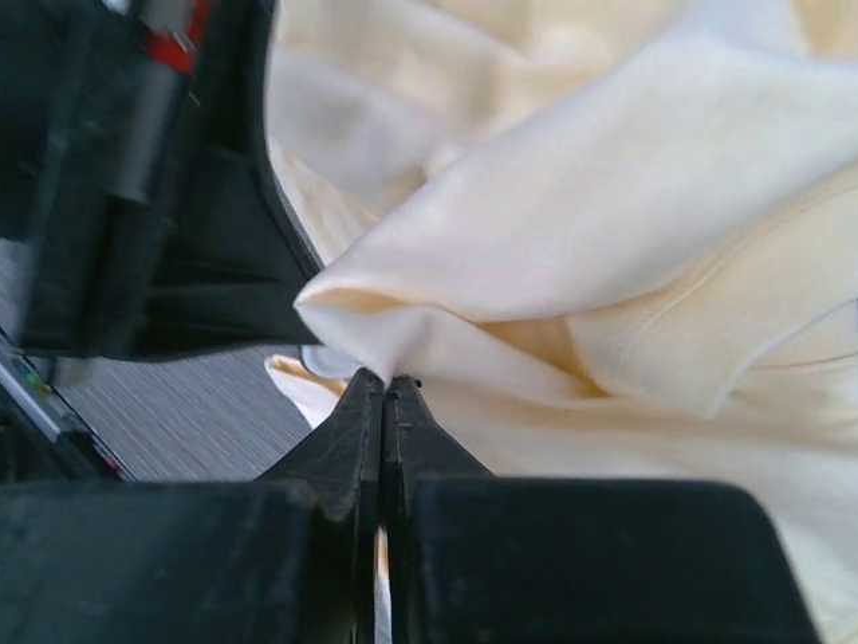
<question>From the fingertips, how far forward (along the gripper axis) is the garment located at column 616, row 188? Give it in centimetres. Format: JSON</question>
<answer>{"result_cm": 4.6}</answer>
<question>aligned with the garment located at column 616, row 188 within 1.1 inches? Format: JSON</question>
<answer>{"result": false}</answer>
